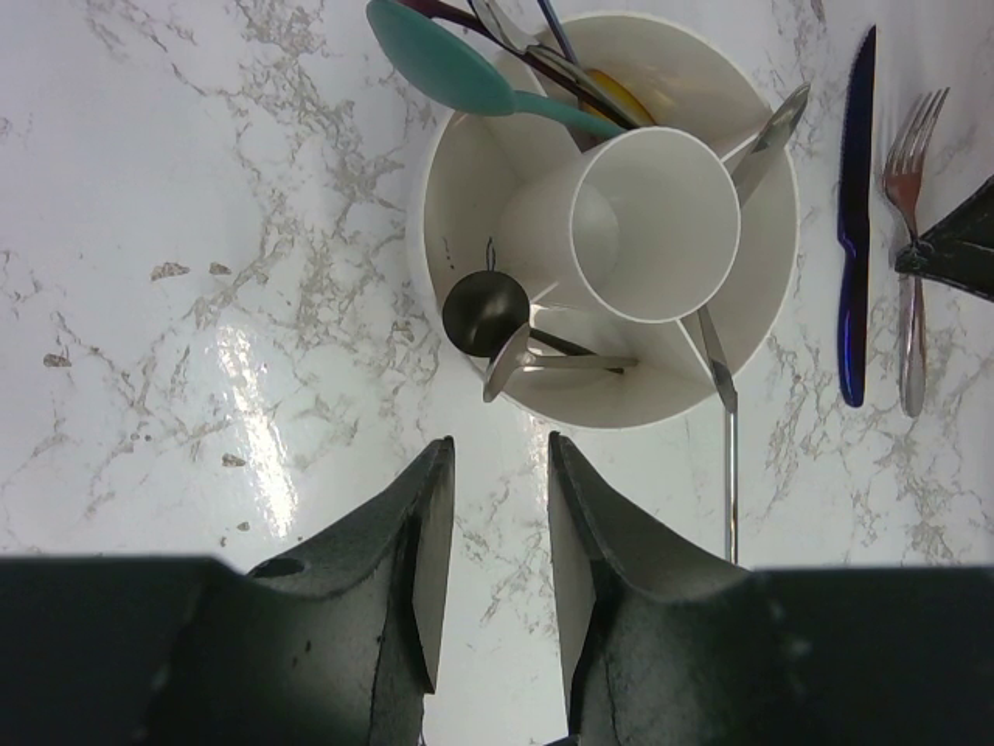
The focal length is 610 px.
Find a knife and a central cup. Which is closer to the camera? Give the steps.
Knife: pixel (858, 135), depth ≈ 34.4 cm
Central cup: pixel (626, 233), depth ≈ 28.0 cm
Compare the depths: 28.0 < 34.4
Closer: central cup
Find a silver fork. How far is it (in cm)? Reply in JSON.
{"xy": [903, 171], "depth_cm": 35.7}
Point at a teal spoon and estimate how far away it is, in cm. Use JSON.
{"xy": [437, 61], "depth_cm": 14.4}
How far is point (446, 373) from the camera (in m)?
0.310
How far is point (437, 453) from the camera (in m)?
0.132
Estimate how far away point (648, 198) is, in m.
0.246
